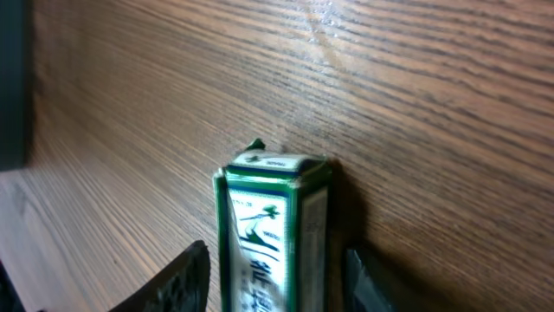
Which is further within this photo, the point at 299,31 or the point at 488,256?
the point at 299,31

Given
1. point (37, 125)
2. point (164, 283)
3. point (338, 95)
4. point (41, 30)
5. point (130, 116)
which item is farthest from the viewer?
point (37, 125)

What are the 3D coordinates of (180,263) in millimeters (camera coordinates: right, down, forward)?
(-25, 28, 73)

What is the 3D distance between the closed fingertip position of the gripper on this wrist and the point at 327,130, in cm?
4.7

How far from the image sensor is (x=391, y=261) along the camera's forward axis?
90 millimetres

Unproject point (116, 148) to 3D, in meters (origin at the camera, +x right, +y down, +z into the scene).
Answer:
(-0.105, -0.005, 0.182)

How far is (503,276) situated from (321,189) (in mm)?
53

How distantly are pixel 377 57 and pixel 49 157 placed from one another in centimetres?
29.2

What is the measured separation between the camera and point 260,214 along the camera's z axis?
8.4 centimetres

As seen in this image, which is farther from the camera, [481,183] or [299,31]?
[299,31]

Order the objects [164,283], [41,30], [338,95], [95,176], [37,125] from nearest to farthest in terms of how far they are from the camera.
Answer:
[164,283] → [338,95] → [95,176] → [41,30] → [37,125]

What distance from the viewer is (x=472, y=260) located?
7.7 centimetres

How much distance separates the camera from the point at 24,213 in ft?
1.041

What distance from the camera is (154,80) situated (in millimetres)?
151

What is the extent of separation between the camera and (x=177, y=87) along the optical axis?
14.0 centimetres

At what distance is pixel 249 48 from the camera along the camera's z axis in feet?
0.370

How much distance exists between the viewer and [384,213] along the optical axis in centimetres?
9.0

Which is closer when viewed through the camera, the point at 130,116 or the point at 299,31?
the point at 299,31

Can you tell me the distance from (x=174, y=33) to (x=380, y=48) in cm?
10.1

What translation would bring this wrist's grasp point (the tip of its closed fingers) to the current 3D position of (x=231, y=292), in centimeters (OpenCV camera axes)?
(-1.5, 1.3, 0.1)

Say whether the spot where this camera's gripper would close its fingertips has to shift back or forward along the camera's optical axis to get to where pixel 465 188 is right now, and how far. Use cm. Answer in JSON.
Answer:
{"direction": "back", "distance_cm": 1.9}

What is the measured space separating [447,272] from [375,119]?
0.050 meters

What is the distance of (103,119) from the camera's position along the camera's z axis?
0.614ft

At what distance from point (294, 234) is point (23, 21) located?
0.309 meters

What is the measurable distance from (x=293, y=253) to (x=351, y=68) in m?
0.060

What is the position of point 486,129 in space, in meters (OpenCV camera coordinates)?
(0.054, -0.007, 0.073)

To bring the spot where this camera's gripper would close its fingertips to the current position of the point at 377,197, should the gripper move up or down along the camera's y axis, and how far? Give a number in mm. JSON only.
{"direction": "up", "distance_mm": 21}
